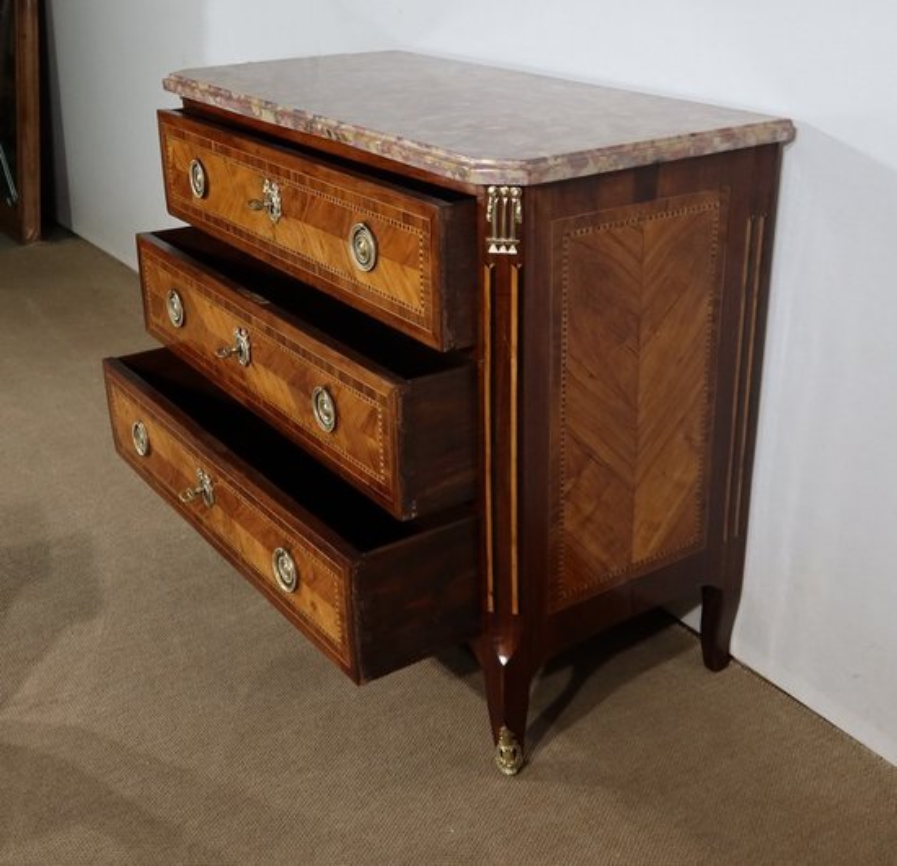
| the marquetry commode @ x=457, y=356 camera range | 2.55 metres |
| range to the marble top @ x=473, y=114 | 2.53 metres |
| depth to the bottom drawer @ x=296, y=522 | 2.55 metres |
